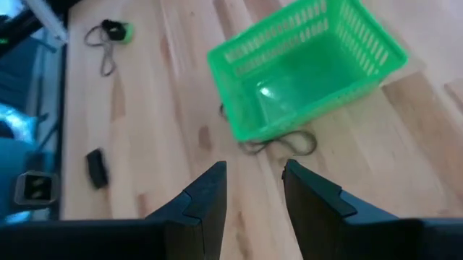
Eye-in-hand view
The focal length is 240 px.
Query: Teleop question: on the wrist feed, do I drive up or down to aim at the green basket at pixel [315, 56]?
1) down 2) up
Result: 2)
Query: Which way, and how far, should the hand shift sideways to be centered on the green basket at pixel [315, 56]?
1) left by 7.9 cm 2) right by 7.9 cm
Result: 2)
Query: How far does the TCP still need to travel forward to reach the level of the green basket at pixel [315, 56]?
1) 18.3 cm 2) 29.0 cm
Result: 1)
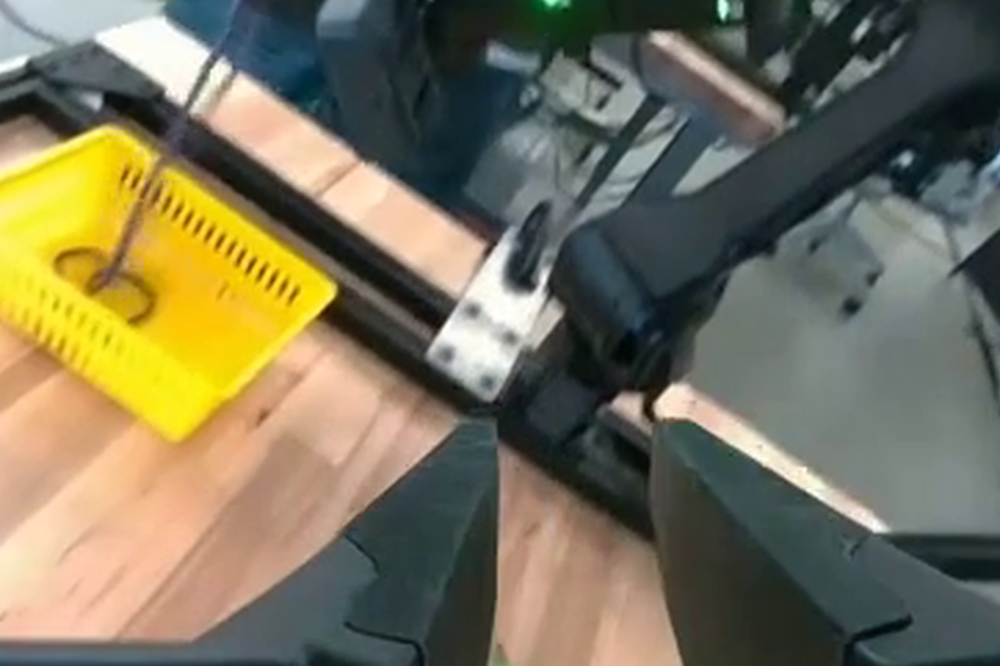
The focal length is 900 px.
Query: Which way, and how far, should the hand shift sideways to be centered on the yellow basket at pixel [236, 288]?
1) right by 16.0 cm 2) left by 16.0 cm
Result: 2)
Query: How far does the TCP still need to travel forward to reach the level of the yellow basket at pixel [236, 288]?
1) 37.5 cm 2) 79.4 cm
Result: 1)
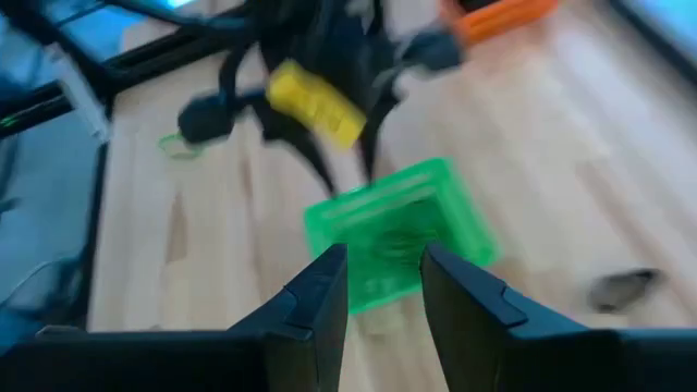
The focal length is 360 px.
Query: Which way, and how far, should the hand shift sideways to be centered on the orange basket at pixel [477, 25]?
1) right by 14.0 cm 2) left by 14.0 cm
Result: 1)
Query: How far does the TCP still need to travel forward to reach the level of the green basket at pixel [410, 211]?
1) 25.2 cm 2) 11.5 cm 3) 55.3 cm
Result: 1)
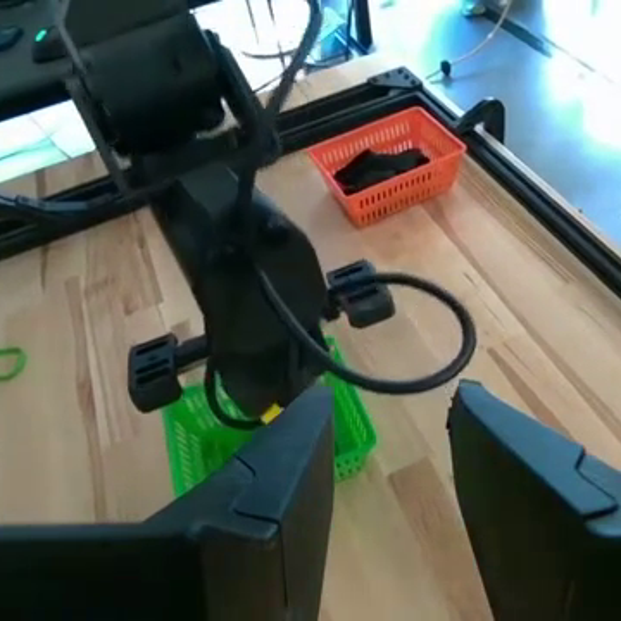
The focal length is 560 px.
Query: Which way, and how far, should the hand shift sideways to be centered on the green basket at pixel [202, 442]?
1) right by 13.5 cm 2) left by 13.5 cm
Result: 2)
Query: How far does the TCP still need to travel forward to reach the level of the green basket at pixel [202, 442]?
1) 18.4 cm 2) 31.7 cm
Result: 2)
